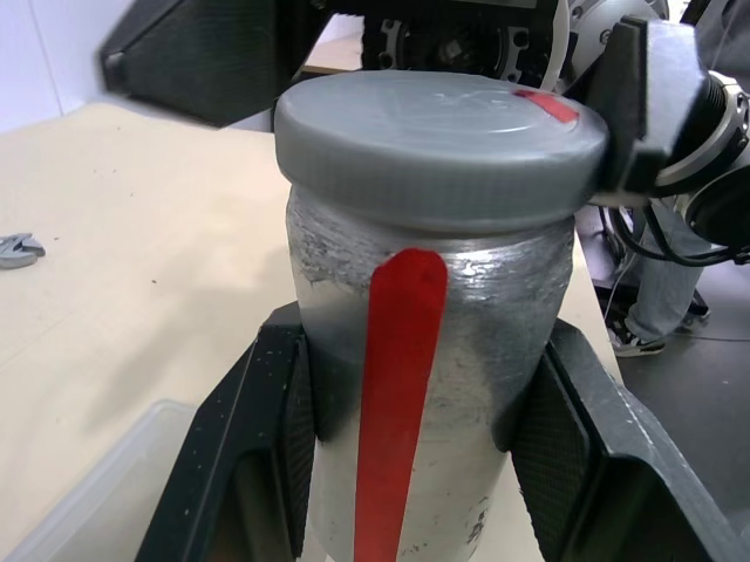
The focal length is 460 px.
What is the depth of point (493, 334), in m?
0.062
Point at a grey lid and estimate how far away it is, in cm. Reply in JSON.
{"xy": [451, 169], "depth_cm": 5.3}
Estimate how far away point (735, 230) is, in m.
0.275
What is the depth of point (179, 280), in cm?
36.3
